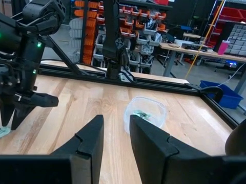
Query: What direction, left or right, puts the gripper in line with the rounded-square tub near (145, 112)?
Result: My answer: right.
